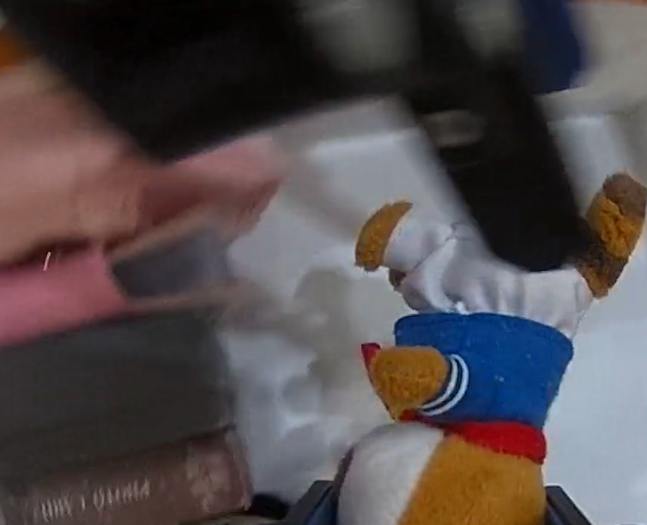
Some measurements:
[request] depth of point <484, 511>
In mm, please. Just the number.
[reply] 106
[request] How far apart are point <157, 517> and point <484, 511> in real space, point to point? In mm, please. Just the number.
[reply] 111
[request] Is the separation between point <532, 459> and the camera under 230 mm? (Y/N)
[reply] Y
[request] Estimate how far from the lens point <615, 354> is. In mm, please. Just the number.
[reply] 260
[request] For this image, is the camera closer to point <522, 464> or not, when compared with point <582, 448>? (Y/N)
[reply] Y
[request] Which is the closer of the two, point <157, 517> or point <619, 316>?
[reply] point <157, 517>
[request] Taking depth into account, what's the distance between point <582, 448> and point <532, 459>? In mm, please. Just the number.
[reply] 155
